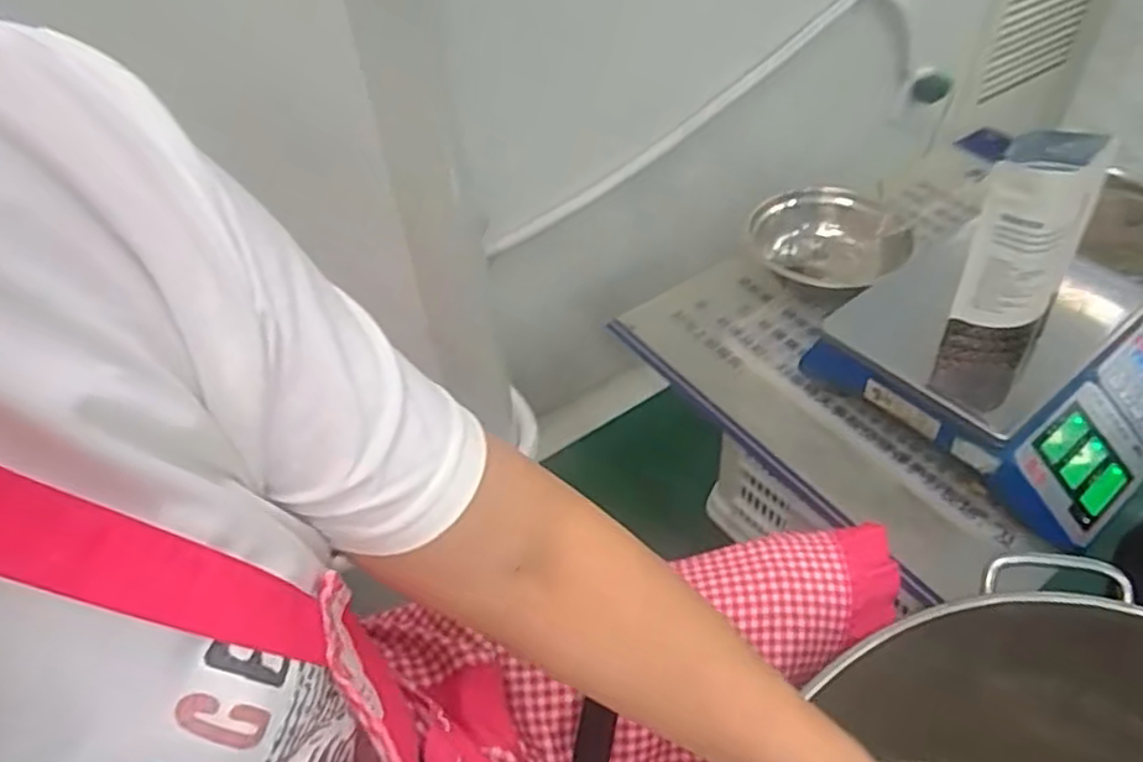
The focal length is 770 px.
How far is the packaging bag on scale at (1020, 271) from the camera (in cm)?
70.2
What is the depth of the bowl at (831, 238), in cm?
102.3
